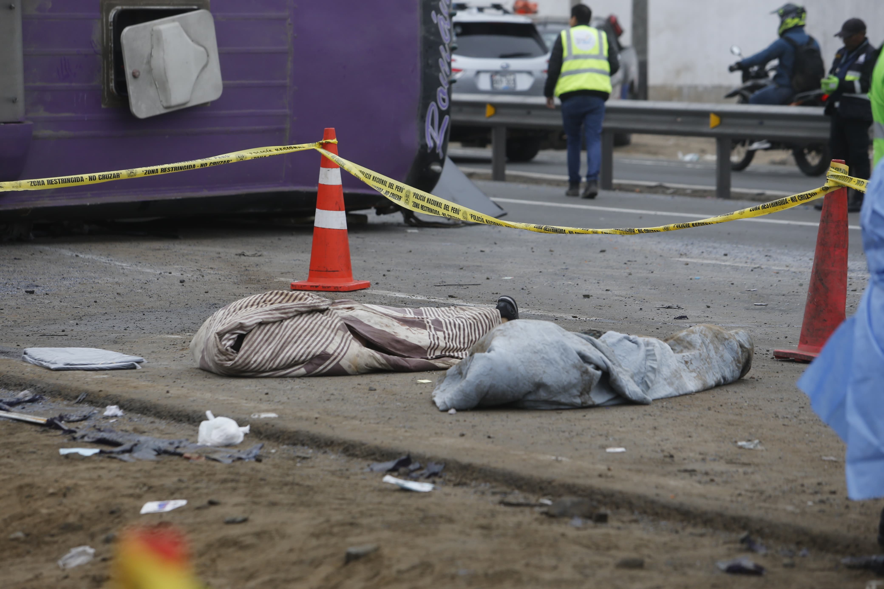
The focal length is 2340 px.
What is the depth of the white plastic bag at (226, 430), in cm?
789.1
